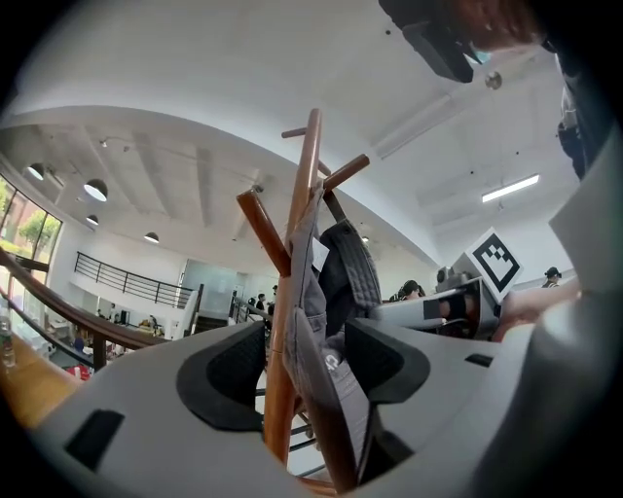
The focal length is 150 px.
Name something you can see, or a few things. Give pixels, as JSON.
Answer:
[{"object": "wooden coat stand", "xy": [277, 366]}]

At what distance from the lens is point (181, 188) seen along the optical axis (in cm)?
283.2

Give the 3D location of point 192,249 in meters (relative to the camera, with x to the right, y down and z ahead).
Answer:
(-4.077, -0.009, 4.279)

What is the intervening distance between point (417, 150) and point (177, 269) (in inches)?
281.67

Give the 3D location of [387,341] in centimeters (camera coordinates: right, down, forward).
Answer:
(4.2, 5.0, 6.7)

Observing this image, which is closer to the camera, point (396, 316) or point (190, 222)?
point (396, 316)

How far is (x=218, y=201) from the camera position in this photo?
3364mm

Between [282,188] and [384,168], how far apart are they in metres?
1.91

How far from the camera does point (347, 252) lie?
17.6 cm

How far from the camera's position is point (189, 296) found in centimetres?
398.8

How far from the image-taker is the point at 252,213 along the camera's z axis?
0.340 feet

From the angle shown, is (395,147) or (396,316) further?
(395,147)

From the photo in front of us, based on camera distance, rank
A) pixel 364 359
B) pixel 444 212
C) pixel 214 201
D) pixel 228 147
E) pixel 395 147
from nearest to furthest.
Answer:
pixel 364 359
pixel 228 147
pixel 395 147
pixel 444 212
pixel 214 201

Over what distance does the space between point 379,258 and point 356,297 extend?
15.677 ft

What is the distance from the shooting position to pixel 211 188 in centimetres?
292.1

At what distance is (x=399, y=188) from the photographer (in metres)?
2.12

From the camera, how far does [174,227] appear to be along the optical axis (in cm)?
394.1

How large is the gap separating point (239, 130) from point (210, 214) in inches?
157.95
